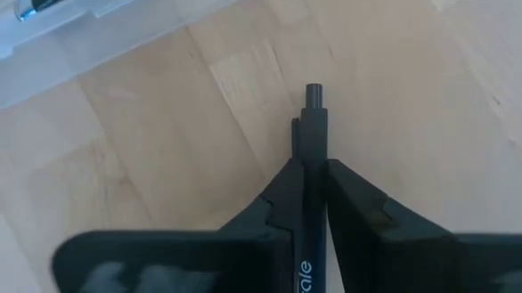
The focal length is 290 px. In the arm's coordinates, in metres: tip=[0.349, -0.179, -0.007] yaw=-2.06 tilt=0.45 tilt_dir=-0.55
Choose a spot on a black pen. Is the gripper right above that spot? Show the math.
Black pen: pixel (312, 151)
Where the gripper would land: (313, 182)
Error right in the picture ≈ -0.002 m
Error up in the picture ≈ 0.012 m
Picture right, in the arm's axes = (cos(yaw), sin(yaw)) = (cos(-2.06), sin(-2.06)) = (-0.470, -0.883)
Picture up, in the arm's axes = (-sin(yaw), cos(yaw)) = (0.883, -0.470)
Move = error right × picture right + error up × picture up = -0.002 × (-0.470, -0.883) + 0.012 × (0.883, -0.470) = (0.012, -0.004) m
Target = tip + move = (0.349, -0.179) + (0.012, -0.004) = (0.361, -0.183) m
Length of the move = √(0.012² + (-0.004)²) = 0.013 m
Lined up (within 0.02 m)? 0.013 < 0.02, so yes
